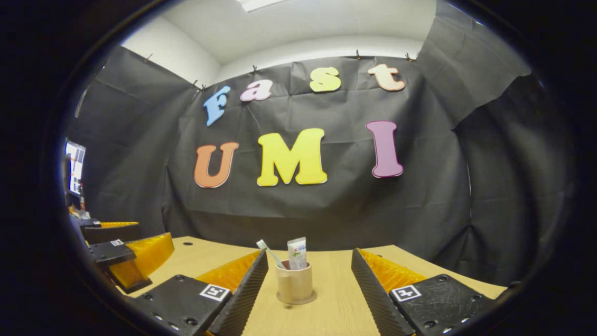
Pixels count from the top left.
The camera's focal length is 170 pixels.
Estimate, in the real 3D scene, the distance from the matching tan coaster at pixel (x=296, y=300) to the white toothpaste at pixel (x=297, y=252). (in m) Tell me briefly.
About 0.148 metres apart.

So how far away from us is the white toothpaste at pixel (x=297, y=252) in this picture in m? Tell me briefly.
Estimated at 0.304 metres.

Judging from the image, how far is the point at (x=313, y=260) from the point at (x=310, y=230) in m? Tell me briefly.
Estimated: 0.196 metres.

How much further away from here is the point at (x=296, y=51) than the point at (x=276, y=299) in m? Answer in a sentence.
My estimate is 1.426 metres.

